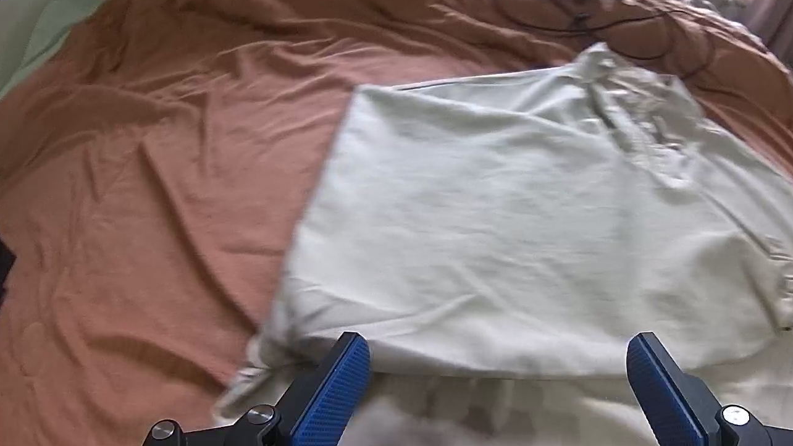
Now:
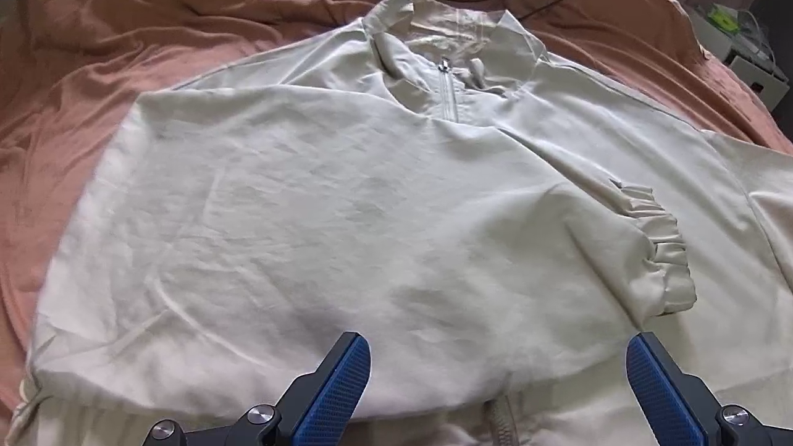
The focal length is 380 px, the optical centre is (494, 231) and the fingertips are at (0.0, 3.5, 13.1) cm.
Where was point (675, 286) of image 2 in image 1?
out of view
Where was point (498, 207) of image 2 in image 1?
[705, 243]
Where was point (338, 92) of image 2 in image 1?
[580, 133]
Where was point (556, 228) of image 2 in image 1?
[736, 261]
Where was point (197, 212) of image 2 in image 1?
[480, 212]
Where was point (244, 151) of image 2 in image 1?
[511, 167]
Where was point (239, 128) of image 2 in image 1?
[498, 146]
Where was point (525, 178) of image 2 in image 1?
[715, 224]
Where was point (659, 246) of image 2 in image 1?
[789, 281]
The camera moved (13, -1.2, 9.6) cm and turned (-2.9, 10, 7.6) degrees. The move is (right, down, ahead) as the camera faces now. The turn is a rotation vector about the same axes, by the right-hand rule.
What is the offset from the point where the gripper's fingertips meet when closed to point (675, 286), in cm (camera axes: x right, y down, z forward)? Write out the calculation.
Match in image 1: out of view, so can't triangulate
Depth by eye ≈ 23.0 cm
Right of the camera ≈ 12.0 cm
Down from the camera ≈ 3.6 cm
Offset = (right, down, depth) − fingertips = (12.0, 3.6, 23.0) − (0.0, 3.5, 13.1) = (12.0, 0.1, 9.9) cm
Would the fingertips close on that exact spot? no
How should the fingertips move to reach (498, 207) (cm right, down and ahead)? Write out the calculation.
Match in image 1: (705, 243)
Lens distortion: too large to triangulate
Depth by eye ≈ 24.2 cm
Right of the camera = (x − centre x) × depth / focal length = (498 − 494) × 24.2 / 380 = 0.3 cm
Down from the camera = (y − centre y) × depth / focal length = (207 − 231) × 24.2 / 380 = -1.5 cm
Offset = (right, down, depth) − fingertips = (0.3, -1.5, 24.2) − (0.0, 3.5, 13.1) = (0.3, -5.0, 11.1) cm
Would the fingertips close on that exact spot? no
